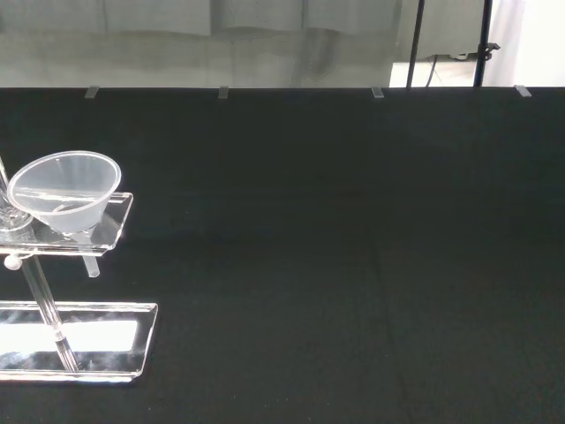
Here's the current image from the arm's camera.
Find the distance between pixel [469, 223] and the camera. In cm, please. 76.7 centimetres
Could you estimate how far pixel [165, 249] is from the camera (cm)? 70.8 centimetres
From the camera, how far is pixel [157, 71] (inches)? 43.8 inches
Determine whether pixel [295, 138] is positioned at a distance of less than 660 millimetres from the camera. no
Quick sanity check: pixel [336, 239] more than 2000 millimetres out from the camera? no
